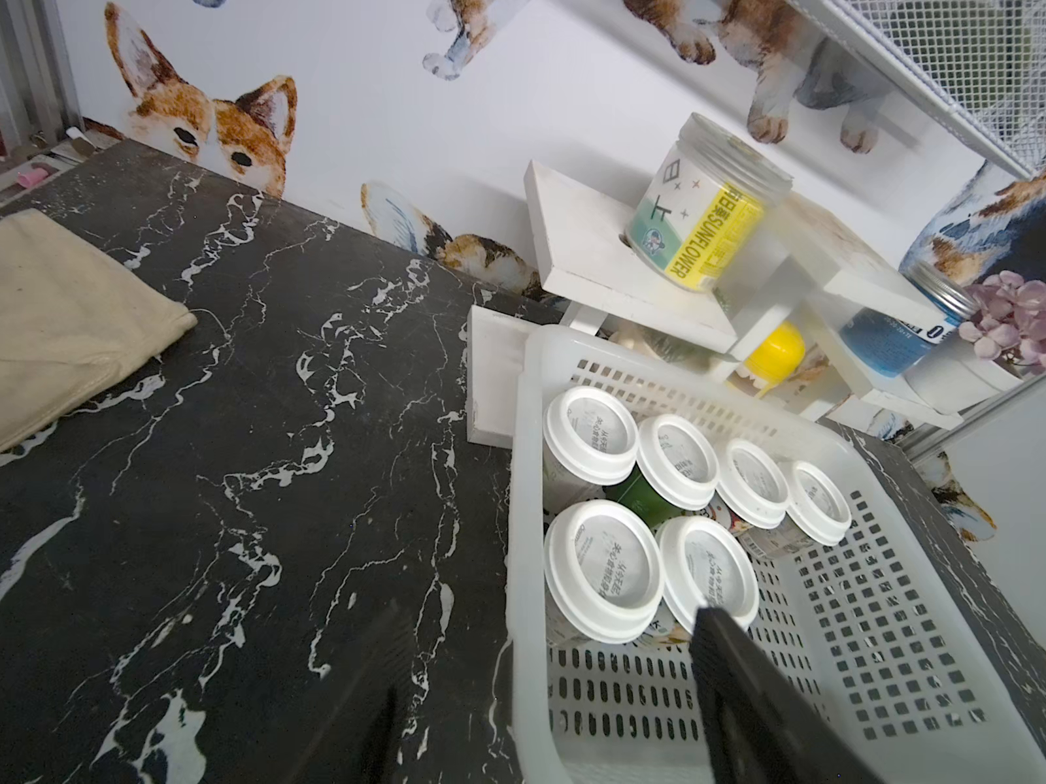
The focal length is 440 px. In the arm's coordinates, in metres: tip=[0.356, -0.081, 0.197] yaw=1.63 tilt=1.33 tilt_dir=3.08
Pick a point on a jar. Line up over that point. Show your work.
Jar: pixel (711, 191)
Spot straight below the gripper: (382, 774)
Offset right in the image ≈ 0.091 m
Offset up in the image ≈ 0.251 m
Image right, in the arm's axes = (cos(yaw), sin(yaw)) = (cos(1.63), sin(1.63)) = (-0.059, 0.998)
Image up, in the arm's axes = (-sin(yaw), cos(yaw)) = (-0.998, -0.059)
Move = offset right × image right + offset up × image up = 0.091 × (-0.059, 0.998) + 0.251 × (-0.998, -0.059) = (-0.256, 0.076) m
New position = tip + move = (0.356, -0.081) + (-0.256, 0.076) = (0.100, -0.005) m
Distance to move = √((-0.256)² + 0.076²) = 0.267 m
Lined up to begin with (within 0.02 m)? 0.267 ≥ 0.02, so no
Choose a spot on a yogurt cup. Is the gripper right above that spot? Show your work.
Yogurt cup: pixel (602, 559)
Spot straight below the gripper: (382, 774)
Offset right in the image ≈ 0.080 m
Offset up in the image ≈ 0.082 m
Image right, in the arm's axes = (cos(yaw), sin(yaw)) = (cos(1.63), sin(1.63)) = (-0.059, 0.998)
Image up, in the arm's axes = (-sin(yaw), cos(yaw)) = (-0.998, -0.059)
Move = offset right × image right + offset up × image up = 0.080 × (-0.059, 0.998) + 0.082 × (-0.998, -0.059) = (-0.087, 0.075) m
New position = tip + move = (0.356, -0.081) + (-0.087, 0.075) = (0.269, -0.006) m
Distance to move = √((-0.087)² + 0.075²) = 0.115 m
Lined up (within 0.02 m)? 0.115 ≥ 0.02, so no
